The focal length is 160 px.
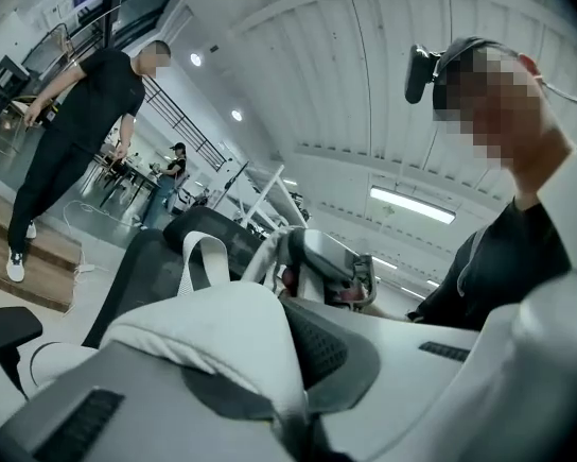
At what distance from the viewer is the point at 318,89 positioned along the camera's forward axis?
58.19 inches

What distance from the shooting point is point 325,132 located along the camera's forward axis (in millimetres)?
2052

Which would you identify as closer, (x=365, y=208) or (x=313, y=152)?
(x=313, y=152)

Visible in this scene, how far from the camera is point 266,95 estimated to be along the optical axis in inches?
72.43

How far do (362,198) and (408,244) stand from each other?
5.106ft

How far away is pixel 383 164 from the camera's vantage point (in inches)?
76.48

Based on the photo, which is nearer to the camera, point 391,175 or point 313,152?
point 391,175

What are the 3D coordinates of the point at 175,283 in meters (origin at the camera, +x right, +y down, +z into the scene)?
(-0.332, 0.163, 0.405)

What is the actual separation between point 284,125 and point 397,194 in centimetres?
198.4

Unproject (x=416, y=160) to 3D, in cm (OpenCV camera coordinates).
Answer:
(164.9, -84.9, 166.3)

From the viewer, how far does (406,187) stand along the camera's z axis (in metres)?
2.107

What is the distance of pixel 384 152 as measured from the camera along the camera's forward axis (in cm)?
184.0

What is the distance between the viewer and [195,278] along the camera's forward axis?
0.443 metres

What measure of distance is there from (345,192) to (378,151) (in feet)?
4.174

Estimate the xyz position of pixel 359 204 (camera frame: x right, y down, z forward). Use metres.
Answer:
(1.489, -0.539, 3.234)

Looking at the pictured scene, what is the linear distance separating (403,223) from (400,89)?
250.0 centimetres

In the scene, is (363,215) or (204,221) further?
(363,215)

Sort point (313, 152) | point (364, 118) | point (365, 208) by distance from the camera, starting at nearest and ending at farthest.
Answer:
point (364, 118) < point (313, 152) < point (365, 208)

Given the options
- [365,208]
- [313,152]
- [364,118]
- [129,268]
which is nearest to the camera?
[129,268]

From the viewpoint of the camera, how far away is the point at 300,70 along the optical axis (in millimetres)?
1320

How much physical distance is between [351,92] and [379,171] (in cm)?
106.7

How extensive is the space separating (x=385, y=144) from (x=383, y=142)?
1.55 inches

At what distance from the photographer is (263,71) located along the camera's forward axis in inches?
58.16
